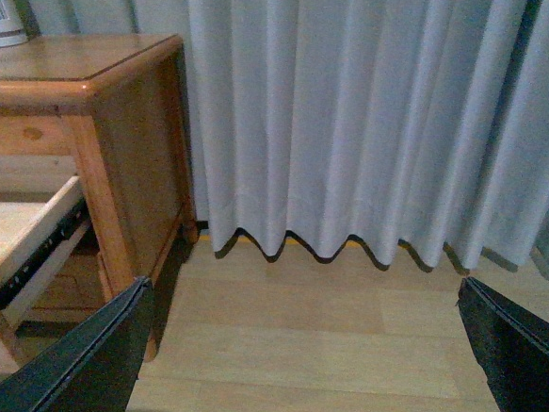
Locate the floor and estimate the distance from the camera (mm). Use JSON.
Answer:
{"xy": [310, 324], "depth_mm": 772}

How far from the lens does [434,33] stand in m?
0.62

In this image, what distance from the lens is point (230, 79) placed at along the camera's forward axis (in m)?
0.74

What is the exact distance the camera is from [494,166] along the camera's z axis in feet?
2.44

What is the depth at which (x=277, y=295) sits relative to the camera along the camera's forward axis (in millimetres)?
842

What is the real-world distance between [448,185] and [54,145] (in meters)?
0.69

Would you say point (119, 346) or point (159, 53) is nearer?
point (119, 346)

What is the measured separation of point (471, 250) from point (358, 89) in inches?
17.58

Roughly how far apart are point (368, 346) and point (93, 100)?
24.82 inches

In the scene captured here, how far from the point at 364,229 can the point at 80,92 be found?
0.68m

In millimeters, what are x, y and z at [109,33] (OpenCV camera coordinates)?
(-325, -341, 735)

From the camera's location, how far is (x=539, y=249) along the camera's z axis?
874 millimetres

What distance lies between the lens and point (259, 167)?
834 millimetres

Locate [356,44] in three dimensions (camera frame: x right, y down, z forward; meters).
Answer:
(0.146, -0.288, 0.668)

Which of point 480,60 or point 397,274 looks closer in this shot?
point 480,60

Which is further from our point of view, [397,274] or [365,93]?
[397,274]

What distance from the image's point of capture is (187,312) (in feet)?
2.61

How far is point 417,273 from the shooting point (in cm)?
90.4
